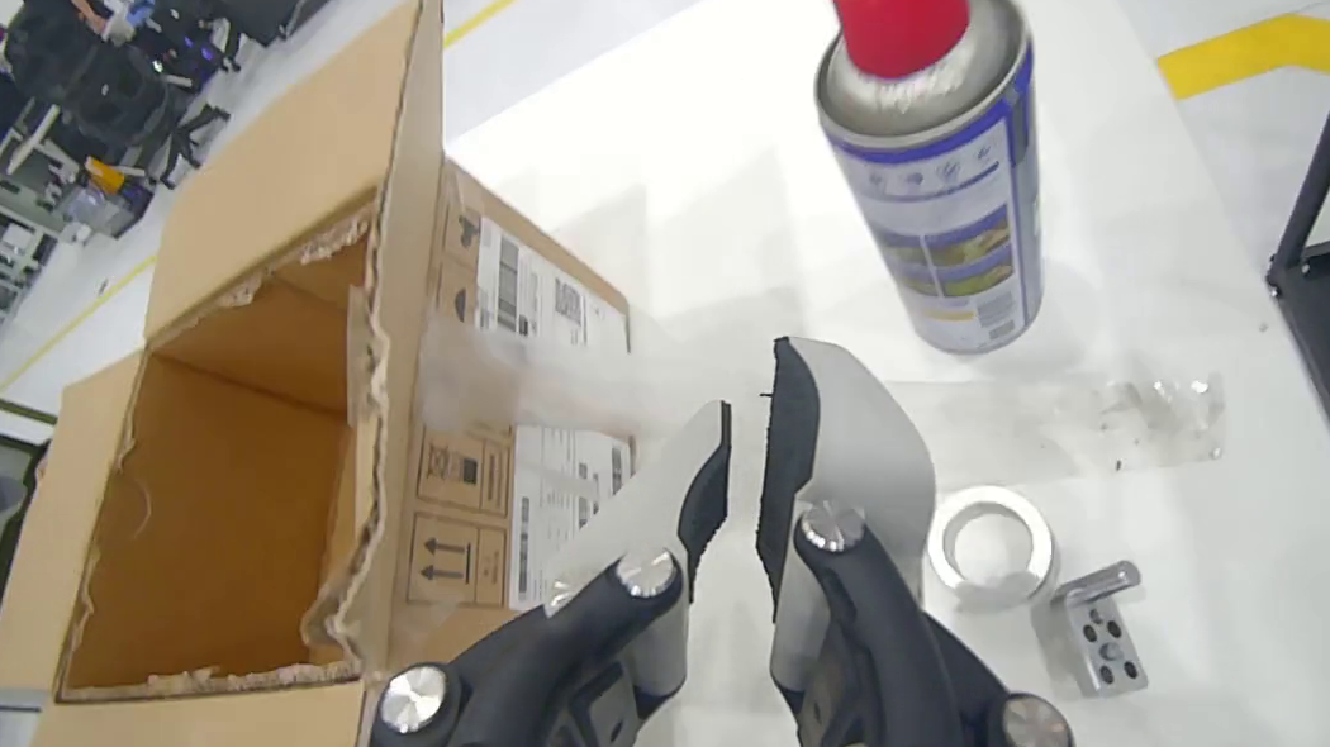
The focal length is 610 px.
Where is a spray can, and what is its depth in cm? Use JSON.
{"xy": [925, 85], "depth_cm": 16.1}
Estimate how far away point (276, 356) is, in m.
0.431
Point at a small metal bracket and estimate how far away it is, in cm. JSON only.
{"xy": [1105, 652], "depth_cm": 22.1}
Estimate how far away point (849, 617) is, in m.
0.075
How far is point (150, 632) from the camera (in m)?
0.360
